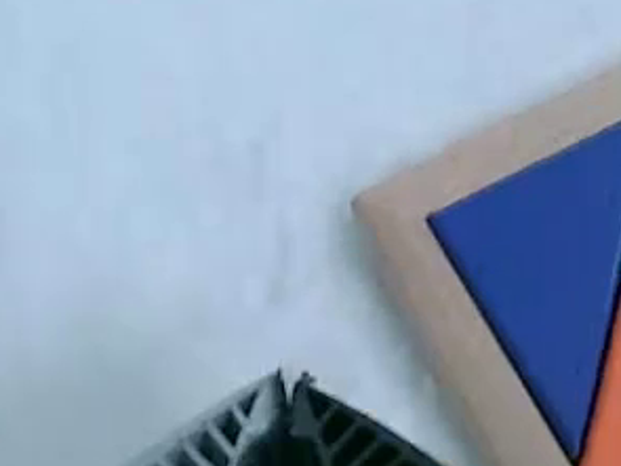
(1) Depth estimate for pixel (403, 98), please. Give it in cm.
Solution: 18.4 cm
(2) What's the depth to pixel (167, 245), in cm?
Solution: 17.5 cm
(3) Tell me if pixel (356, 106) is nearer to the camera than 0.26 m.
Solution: Yes
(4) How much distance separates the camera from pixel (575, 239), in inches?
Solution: 6.3 in
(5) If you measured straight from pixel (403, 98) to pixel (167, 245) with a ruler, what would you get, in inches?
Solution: 2.1 in
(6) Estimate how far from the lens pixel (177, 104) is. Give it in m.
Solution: 0.187 m
